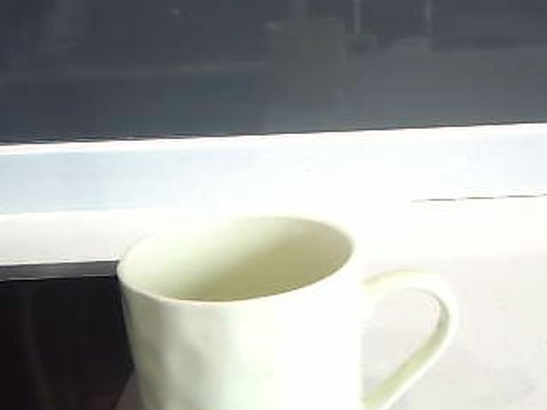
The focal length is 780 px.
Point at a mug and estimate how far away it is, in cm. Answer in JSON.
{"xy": [247, 307], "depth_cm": 25.5}
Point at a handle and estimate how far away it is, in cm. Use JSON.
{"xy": [384, 393], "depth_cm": 31.4}
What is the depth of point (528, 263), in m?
0.503
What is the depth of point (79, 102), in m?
0.610
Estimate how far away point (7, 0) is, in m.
0.583
